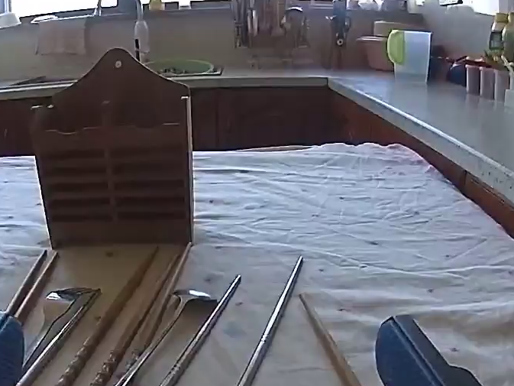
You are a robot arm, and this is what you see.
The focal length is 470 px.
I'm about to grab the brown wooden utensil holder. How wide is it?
about 14.7 cm
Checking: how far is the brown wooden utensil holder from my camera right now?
about 41.7 cm
